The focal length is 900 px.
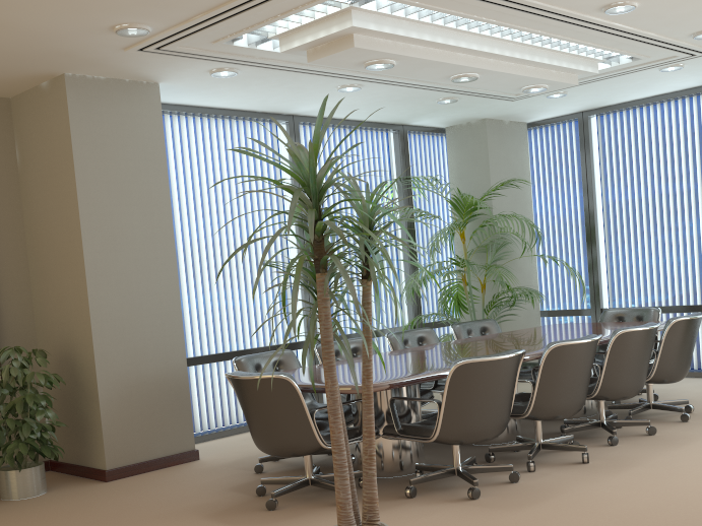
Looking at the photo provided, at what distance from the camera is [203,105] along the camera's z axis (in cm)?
831

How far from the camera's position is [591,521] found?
4.58 metres

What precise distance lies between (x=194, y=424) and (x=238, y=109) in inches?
117

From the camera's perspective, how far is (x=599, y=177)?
33.9 ft

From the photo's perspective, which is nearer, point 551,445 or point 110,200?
point 551,445

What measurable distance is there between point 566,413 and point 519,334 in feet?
6.63

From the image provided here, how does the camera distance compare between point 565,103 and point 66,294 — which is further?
point 565,103

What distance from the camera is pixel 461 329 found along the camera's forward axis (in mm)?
8513

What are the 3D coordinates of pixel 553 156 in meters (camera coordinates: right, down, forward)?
(2.42, -1.26, 10.78)

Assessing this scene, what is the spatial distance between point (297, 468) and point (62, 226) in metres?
2.57

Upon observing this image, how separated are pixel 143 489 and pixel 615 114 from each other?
22.1 feet

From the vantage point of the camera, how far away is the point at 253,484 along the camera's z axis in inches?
243

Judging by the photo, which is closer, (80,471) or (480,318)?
(80,471)

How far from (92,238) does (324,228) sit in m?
3.96

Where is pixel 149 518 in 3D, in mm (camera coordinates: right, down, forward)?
(-1248, 1584, 5497)

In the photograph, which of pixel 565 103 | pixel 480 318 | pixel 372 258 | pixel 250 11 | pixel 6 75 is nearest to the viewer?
pixel 372 258

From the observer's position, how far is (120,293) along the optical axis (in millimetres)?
6928

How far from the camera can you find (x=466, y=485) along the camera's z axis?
220 inches

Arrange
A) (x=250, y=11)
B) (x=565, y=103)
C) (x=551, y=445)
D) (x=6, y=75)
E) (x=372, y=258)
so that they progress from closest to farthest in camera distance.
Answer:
(x=372, y=258) → (x=250, y=11) → (x=551, y=445) → (x=6, y=75) → (x=565, y=103)

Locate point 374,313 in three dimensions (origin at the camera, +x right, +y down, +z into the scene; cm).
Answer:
(26, 56, 989)

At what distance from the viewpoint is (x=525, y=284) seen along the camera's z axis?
10.6 meters

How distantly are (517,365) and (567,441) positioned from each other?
1.21 m

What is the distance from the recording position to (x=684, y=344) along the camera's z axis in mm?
7028
